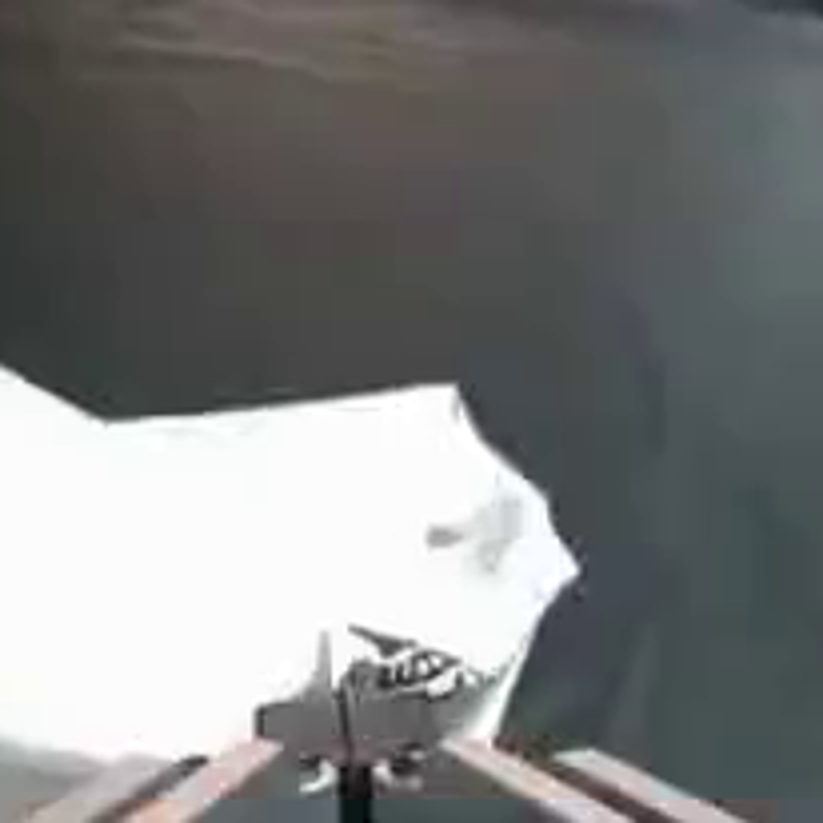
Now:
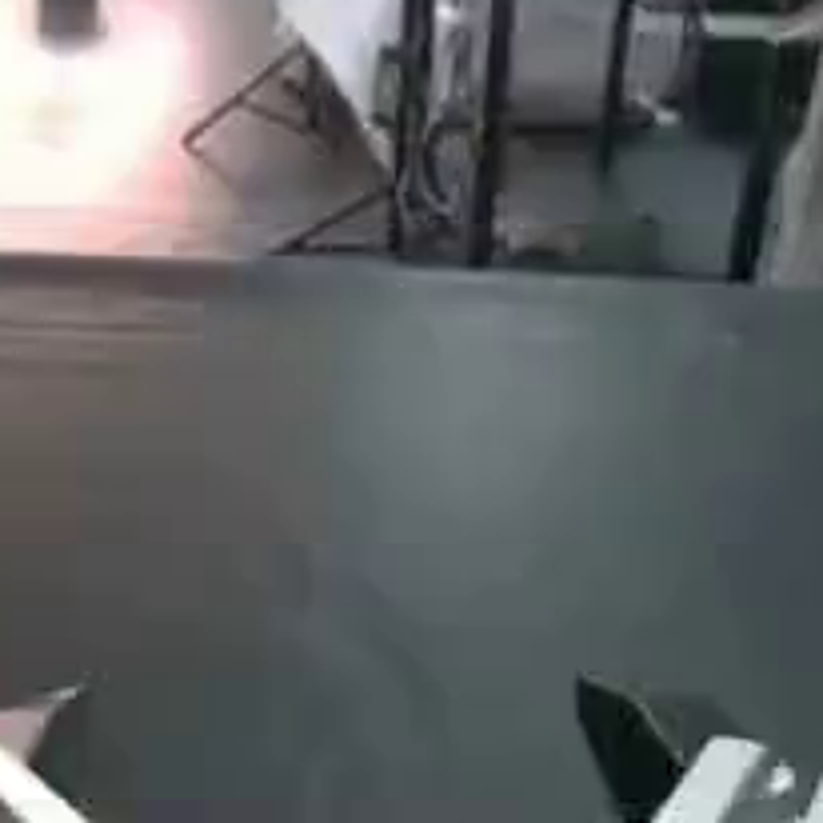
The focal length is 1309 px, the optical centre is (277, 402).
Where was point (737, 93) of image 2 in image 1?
out of view
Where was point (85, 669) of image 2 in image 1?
hidden
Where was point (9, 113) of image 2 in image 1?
out of view
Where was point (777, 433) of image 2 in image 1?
out of view
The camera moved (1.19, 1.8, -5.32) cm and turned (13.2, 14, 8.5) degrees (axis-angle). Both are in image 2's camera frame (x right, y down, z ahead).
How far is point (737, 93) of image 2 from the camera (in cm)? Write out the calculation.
Match in image 1: out of view, so can't triangulate
Estimated depth ≈ 398.6 cm
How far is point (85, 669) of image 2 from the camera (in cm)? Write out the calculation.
Match in image 1: hidden, so can't triangulate
Estimated depth ≈ 37.2 cm
